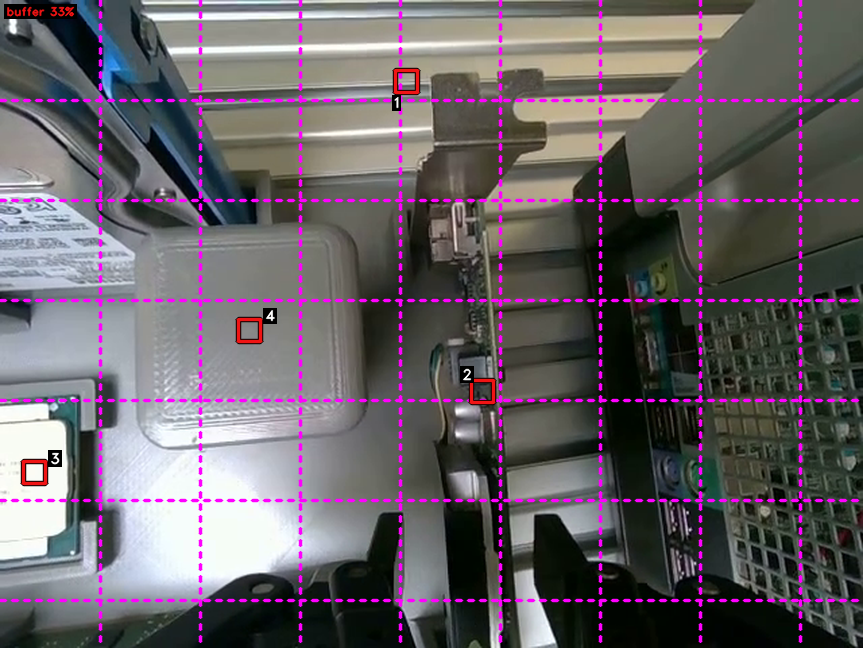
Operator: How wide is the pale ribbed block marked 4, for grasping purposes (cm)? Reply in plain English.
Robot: I'd say 2.8 centimeters.
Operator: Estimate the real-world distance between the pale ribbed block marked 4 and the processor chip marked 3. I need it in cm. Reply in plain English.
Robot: Roughly 15.6 centimeters.
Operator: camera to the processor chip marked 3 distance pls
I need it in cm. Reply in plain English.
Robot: Roughly 17.0 centimeters from the viewpoint.
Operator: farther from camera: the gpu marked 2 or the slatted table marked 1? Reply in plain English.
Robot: The slatted table is further.
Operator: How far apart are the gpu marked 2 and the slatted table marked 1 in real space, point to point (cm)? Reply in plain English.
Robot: Somewhere around 16.2 centimeters.
